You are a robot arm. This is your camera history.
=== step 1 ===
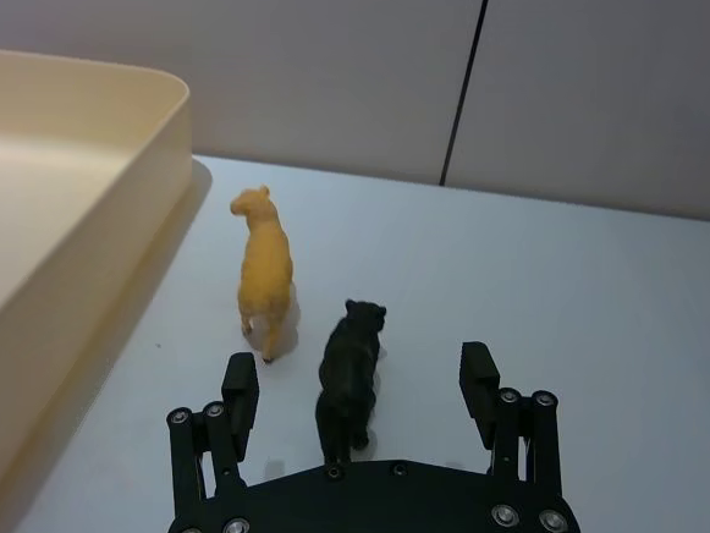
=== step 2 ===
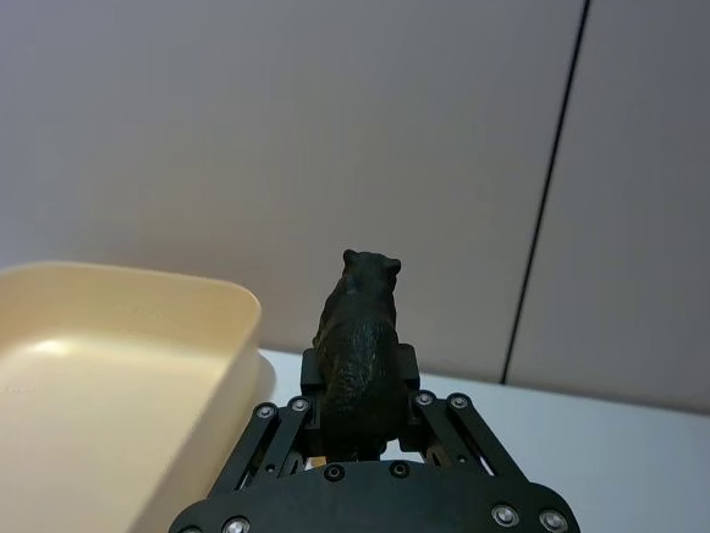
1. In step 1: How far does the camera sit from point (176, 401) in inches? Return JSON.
{"value_in": 9.7}
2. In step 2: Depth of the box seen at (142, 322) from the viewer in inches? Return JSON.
{"value_in": 17.0}
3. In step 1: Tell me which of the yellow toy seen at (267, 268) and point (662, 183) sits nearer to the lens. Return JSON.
{"value": "yellow toy seen at (267, 268)"}
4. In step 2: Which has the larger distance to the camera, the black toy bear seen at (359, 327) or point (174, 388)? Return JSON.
{"value": "point (174, 388)"}
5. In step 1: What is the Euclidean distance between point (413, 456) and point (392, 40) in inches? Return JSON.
{"value_in": 11.7}
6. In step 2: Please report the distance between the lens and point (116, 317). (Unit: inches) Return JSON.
{"value_in": 17.1}
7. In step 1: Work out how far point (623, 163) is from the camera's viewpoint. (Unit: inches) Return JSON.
{"value_in": 16.3}
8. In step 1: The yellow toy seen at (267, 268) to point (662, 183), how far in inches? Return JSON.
{"value_in": 14.6}
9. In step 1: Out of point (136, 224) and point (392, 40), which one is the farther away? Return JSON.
{"value": "point (392, 40)"}
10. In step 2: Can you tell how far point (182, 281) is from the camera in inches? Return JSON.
{"value_in": 16.2}
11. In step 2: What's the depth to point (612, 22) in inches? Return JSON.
{"value_in": 11.5}
